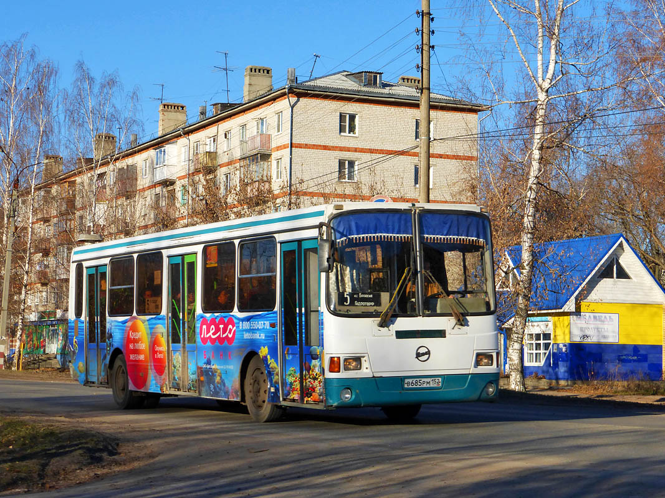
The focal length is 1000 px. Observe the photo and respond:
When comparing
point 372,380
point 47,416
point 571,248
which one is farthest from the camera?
point 571,248

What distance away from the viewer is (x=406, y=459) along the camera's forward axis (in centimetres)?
1039

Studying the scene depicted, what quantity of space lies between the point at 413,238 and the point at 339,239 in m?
1.05

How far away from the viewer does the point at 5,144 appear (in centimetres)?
4832

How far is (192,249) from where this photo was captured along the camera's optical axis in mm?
16707

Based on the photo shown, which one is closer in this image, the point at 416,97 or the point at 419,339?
the point at 419,339

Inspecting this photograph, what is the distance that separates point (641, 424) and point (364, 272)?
4.75 metres

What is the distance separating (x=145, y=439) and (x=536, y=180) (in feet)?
55.6

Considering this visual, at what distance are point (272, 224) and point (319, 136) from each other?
43.3 m

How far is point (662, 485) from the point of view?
8492 millimetres

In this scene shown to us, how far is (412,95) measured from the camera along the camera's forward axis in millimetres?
61871

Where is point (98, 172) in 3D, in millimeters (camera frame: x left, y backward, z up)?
(11909, -50625, 3912)

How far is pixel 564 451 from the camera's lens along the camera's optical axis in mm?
10834

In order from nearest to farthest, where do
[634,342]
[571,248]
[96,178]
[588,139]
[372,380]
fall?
[372,380] → [588,139] → [571,248] → [634,342] → [96,178]

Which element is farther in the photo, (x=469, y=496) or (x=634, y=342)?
(x=634, y=342)

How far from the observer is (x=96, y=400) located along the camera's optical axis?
72.8ft

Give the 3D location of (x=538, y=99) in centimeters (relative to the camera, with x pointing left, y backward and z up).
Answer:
(-566, -2742, 410)

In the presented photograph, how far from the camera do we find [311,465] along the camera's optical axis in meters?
10.2

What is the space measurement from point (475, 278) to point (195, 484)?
5.84 metres

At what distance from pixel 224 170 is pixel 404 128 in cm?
1153

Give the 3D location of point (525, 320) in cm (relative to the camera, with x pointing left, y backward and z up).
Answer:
(-552, -2862, -206)

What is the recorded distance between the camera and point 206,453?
11555 millimetres

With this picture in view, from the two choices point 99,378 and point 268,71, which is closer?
point 99,378
